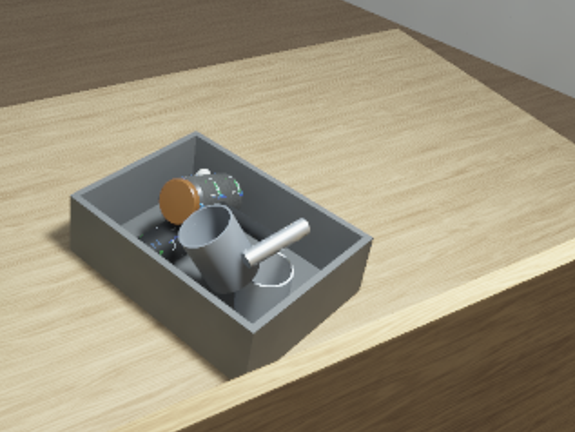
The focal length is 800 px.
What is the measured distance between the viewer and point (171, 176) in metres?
1.476

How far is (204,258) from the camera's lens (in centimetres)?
118.5

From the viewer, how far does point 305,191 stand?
159.0cm

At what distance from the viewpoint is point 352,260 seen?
129.5cm

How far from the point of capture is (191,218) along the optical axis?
1233 millimetres

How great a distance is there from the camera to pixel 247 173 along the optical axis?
4.686ft

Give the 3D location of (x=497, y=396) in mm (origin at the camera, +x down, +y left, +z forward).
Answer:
(181, -211, 860)

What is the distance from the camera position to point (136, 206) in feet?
4.707

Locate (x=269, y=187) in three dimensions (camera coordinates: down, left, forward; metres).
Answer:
(-0.049, 0.033, 1.409)

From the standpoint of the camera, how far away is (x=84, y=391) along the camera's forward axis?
1149mm

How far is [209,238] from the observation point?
1.266 meters

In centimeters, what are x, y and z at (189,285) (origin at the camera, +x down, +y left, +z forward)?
(10.2, 14.4, 117.4)
